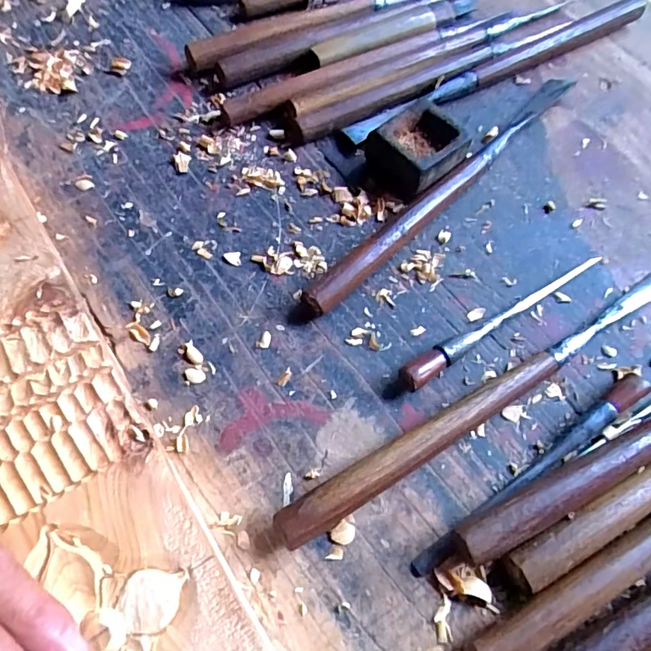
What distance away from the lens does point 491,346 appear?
0.912ft

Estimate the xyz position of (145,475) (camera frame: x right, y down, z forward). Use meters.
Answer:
(-0.077, 0.064, 0.214)

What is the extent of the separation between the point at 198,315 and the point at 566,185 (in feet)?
0.815

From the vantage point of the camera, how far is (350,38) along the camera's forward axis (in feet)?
1.189

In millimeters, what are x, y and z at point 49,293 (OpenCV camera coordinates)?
(-137, -16, 248)

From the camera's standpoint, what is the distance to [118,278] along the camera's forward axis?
286 mm

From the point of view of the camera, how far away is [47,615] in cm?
17.7

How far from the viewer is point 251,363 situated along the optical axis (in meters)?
0.268

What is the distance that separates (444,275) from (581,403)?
10.2 cm

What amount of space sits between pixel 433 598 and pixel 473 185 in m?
0.239

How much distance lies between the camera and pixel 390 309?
0.942ft

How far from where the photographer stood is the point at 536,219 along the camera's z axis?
12.50 inches

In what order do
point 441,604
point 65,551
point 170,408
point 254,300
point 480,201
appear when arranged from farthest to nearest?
point 480,201
point 254,300
point 170,408
point 441,604
point 65,551

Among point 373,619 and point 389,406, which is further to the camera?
point 389,406

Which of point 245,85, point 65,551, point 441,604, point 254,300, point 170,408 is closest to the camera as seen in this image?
point 65,551

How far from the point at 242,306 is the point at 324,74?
0.593ft

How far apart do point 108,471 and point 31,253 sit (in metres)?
0.123

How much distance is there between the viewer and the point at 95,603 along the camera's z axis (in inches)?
7.66

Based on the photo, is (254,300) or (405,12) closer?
(254,300)

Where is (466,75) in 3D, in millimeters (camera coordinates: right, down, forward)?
(99, -176, 354)

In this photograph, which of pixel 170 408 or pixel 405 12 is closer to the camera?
pixel 170 408

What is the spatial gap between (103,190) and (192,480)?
0.622 ft

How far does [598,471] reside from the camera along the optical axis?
234mm
